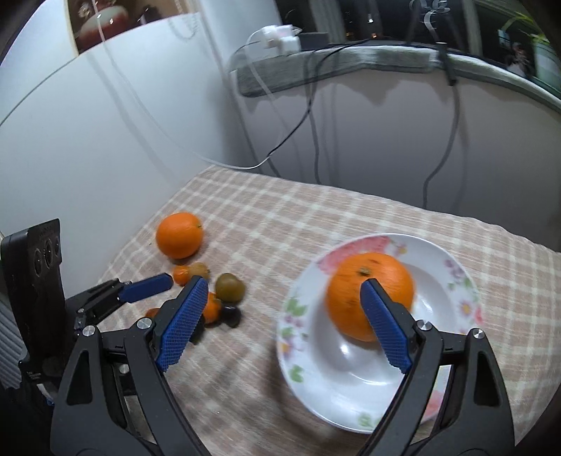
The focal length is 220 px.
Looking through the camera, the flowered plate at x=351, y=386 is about 13.1 cm away.
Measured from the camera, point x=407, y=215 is 24.7 cm away.
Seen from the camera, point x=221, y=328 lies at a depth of 20.8 cm.
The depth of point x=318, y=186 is 33.0 cm.
